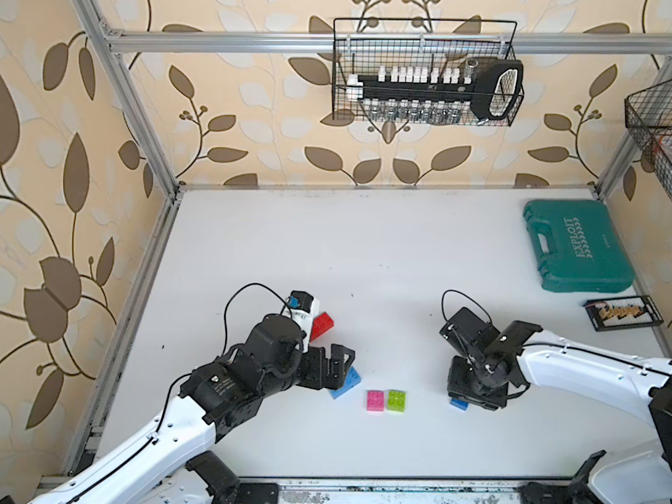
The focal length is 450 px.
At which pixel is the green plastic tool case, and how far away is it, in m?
(577, 243), 1.044 m
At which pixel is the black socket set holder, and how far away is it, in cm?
(488, 89), 84.8 cm
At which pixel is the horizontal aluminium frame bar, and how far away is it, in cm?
(107, 44), 93.4 cm
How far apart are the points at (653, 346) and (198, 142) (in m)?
1.145
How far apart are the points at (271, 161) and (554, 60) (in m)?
0.713
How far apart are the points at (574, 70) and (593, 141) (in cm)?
23.4
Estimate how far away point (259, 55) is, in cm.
97.3
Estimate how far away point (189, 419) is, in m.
0.524
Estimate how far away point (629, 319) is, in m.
0.953
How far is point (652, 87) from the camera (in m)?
0.847
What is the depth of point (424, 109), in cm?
88.8
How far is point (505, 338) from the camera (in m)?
0.650
